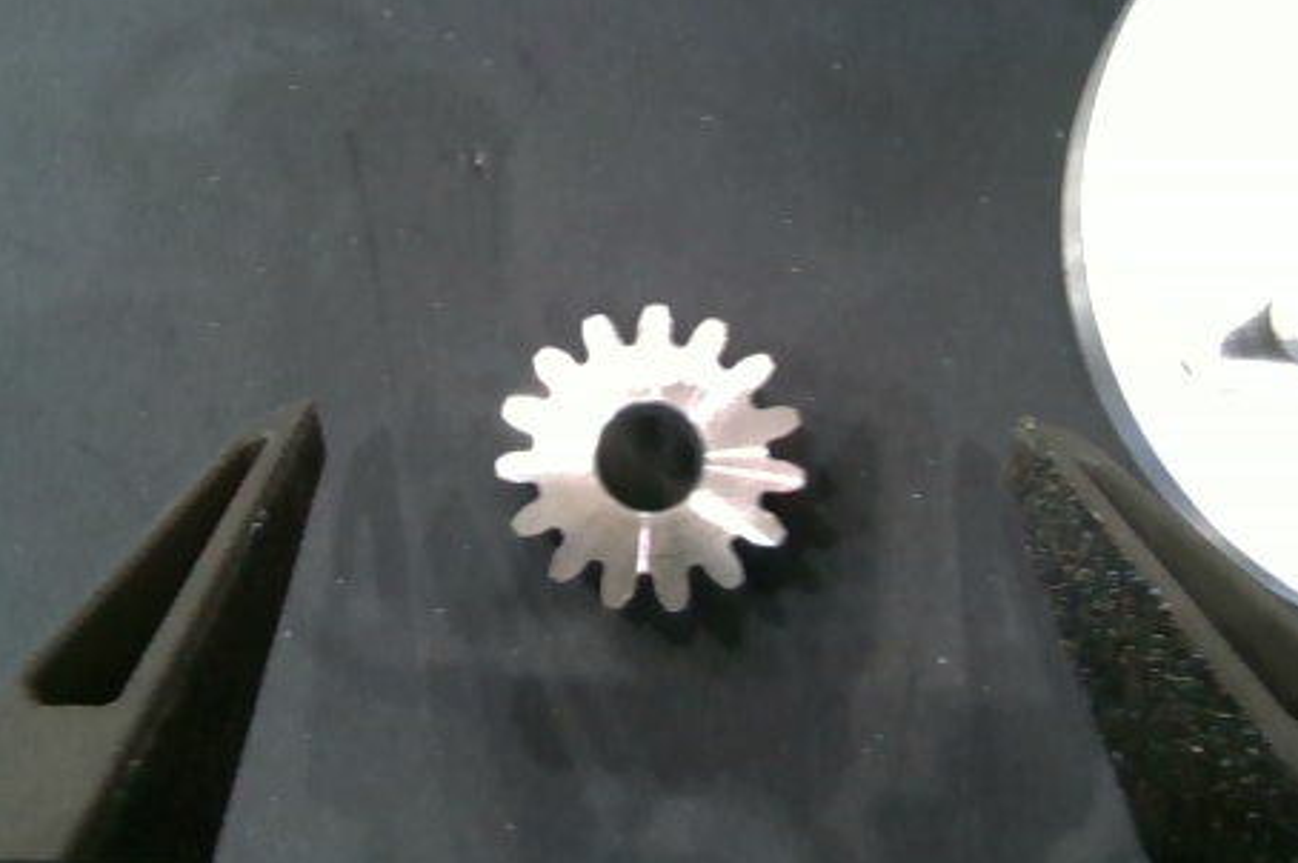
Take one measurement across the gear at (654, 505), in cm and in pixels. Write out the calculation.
Real span: about 3.9 cm
Endpoints: (637, 328), (664, 607)
Span in pixels = sqrt((664 - 637)^2 + (607 - 328)^2) = 280 px
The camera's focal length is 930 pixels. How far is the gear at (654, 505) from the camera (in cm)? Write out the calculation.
Distance from the camera = focal length * real span / span in pixels = 930 * 3.9 / 280 = 13.0 cm
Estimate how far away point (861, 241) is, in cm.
15.2
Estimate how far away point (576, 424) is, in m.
0.129
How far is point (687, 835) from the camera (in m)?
0.153
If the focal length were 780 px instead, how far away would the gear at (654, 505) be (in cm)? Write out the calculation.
Distance from the camera = focal length * real span / span in pixels = 780 * 3.9 / 280 = 10.9 cm
